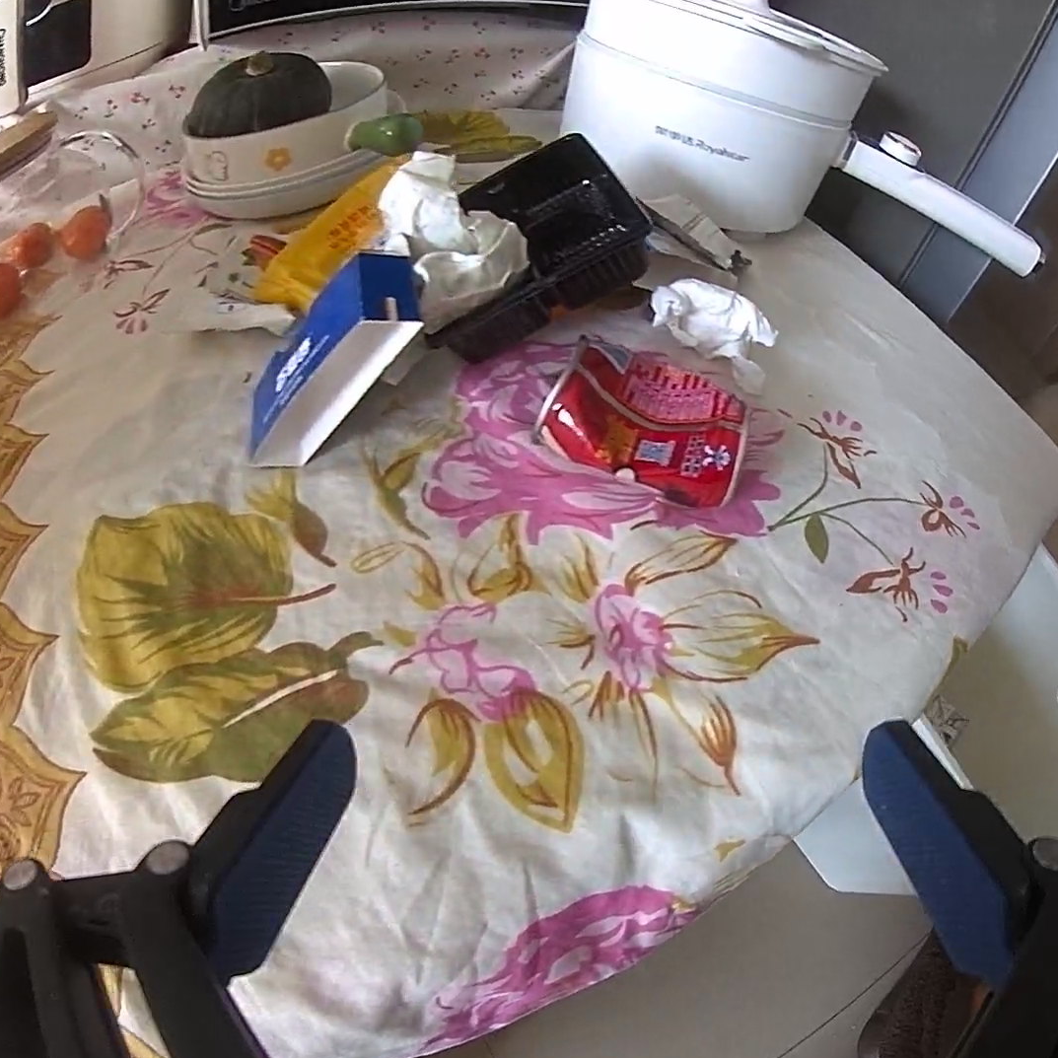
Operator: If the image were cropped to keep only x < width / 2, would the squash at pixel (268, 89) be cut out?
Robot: no
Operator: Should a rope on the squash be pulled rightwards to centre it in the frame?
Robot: yes
